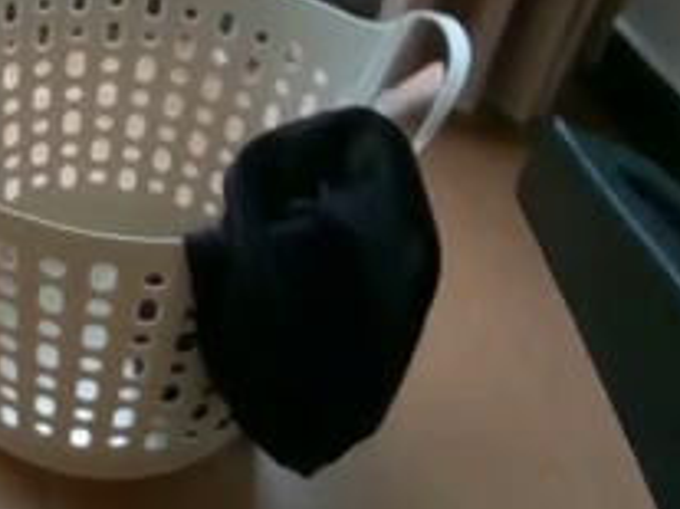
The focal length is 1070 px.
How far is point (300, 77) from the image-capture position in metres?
0.857

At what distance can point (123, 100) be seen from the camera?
93.6cm

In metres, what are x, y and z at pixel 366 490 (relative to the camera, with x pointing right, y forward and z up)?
(0.016, 0.878, -0.186)

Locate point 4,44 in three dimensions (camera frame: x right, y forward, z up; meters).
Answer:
(-0.296, 0.908, 0.188)

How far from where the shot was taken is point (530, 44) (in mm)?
1277

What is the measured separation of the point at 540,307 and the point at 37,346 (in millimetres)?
544

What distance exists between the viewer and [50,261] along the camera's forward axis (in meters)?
0.620

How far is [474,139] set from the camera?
4.035ft

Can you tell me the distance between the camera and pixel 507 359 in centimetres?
101.7

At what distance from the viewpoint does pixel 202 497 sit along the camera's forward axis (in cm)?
83.0

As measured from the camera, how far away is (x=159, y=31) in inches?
35.11

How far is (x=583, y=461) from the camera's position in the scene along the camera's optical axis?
961mm

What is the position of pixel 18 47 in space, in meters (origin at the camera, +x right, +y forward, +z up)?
(-0.284, 0.912, 0.186)
